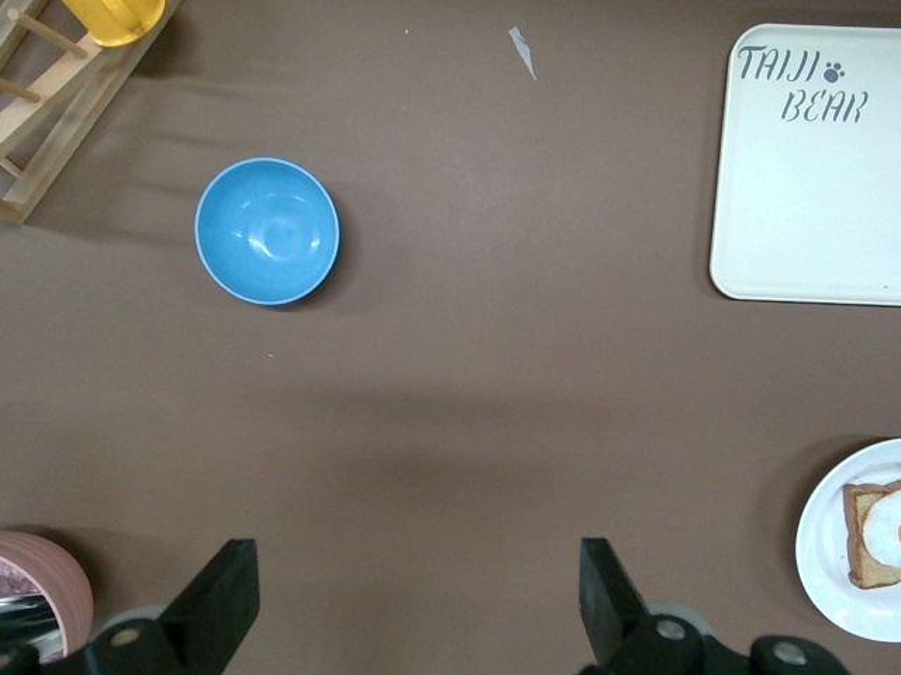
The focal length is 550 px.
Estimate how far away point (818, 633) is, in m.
0.60
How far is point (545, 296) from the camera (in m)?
0.56
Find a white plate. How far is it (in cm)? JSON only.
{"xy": [865, 612], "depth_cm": 57.7}
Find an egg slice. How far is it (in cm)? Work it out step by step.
Location: (877, 526)
Endpoints: (881, 498), (881, 563)
Apparent size = 563 - 498 = 65 px
Actual size ~ 6.9 cm
Distance from the camera = focal length * actual size / apparent size = 550 * 6.9 / 65 = 58.4 cm
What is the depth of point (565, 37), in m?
0.53
